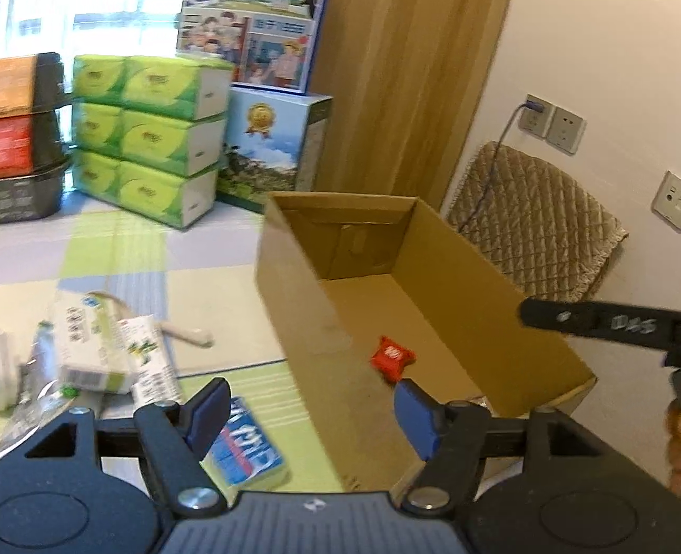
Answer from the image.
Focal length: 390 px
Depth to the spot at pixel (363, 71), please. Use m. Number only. 0.719
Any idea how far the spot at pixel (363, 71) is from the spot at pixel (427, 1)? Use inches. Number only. 8.9
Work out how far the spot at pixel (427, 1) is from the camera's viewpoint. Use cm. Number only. 67.3
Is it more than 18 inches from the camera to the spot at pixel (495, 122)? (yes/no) Yes.
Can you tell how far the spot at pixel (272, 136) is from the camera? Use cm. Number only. 56.8
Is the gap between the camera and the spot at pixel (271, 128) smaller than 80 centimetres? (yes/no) Yes.
